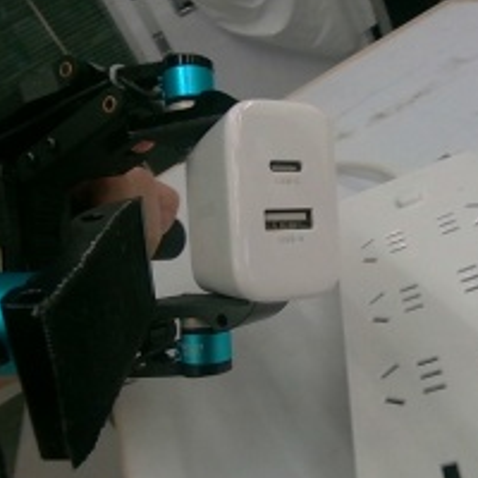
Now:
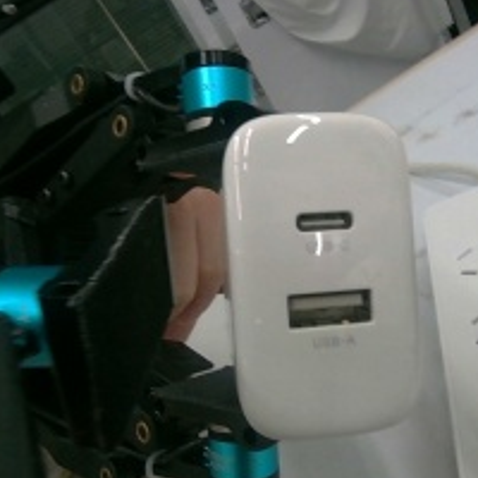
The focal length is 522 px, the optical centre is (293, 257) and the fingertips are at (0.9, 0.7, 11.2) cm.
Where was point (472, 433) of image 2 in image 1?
[364, 394]
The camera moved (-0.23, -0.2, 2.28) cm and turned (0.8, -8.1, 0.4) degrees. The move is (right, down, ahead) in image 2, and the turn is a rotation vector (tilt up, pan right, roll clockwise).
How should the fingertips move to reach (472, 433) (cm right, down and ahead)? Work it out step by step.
Same point in image 1: (364, 394)
Lens distortion: small
With the camera's turn undone = (364, 394) rotated by (-0.8, 8.1, -0.4) degrees = (443, 405)
Shift in x = 443 - 472 = -29 px
Pixels from centre = 443 - 293 = 150 px
Depth = (focal length * move right - pixels from centre * move ahead) / shift = (522 * (-0.23) - 150 * 2.28) / (-29) = (-120.06 - 342) / (-29) = -462.06 / (-29) = 15.9 cm
Right of the camera = (x - centre x) * depth / focal length = (472 - 293) * 15.9 / 522 = 5.5 cm
Down from the camera = (y - centre y) * depth / focal length = (433 - 257) * 15.9 / 522 = 5.4 cm
Offset = (right, down, depth) - fingertips = (5.5, 5.4, 15.9) - (0.9, 0.7, 11.2) = (4.6, 4.7, 4.7) cm
If I closed now, would that point be between the fingertips? no
